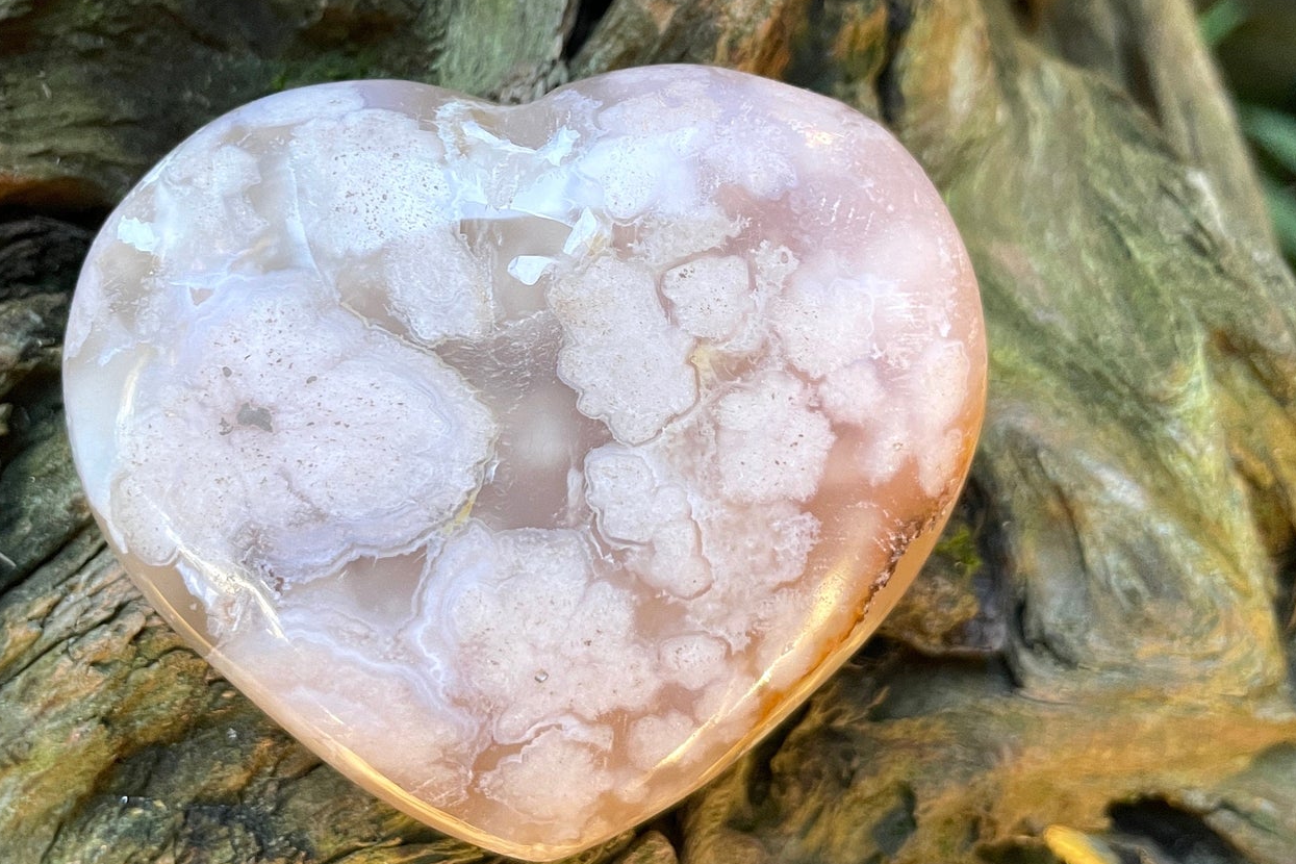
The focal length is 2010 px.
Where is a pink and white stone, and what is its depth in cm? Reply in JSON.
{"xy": [531, 422], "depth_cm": 15.6}
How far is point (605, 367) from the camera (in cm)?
15.7
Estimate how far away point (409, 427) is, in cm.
15.4
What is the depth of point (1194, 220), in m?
0.20
